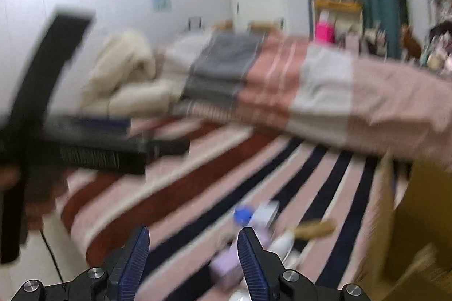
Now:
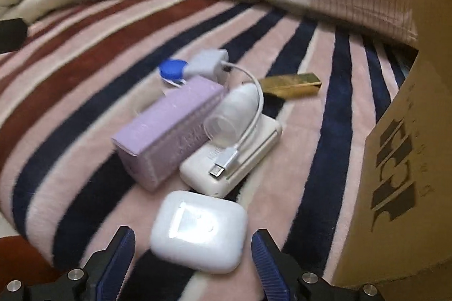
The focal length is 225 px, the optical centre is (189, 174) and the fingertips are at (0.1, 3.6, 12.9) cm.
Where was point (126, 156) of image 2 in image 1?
[215, 275]
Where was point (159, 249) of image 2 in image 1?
out of view
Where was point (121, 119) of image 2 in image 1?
[209, 245]
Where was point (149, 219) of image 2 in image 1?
out of view
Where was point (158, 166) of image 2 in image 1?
[232, 278]
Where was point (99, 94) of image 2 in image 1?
[192, 225]
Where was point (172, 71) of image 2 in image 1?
[242, 216]
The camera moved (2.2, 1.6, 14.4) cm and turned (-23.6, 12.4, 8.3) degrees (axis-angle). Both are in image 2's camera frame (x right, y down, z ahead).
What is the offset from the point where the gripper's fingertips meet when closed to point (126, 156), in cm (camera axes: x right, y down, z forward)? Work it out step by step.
Same point in image 1: (215, 275)
Lens distortion: too large to triangulate
Depth by eye ≈ 13.2 cm
Right of the camera = (x - centre x) · depth / focal length = (126 - 189) · 13.2 / 225 = -3.7 cm
Down from the camera = (y - centre y) · depth / focal length = (156 - 174) · 13.2 / 225 = -1.1 cm
Offset = (right, down, depth) - fingertips = (-3.7, -1.1, 13.2) - (0.1, 3.6, 12.9) = (-3.8, -4.7, 0.3) cm
Between the fingers? no
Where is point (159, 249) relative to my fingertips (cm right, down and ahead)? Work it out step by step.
Same point in image 1: out of view, so can't triangulate
Depth by eye ≈ 11.9 cm
Right of the camera ≈ -1.7 cm
Down from the camera ≈ 4.1 cm
Offset = (right, down, depth) - fingertips = (-1.7, 4.1, 11.9) - (0.1, 3.6, 12.9) = (-1.8, 0.5, -1.0) cm
Between the fingers? yes
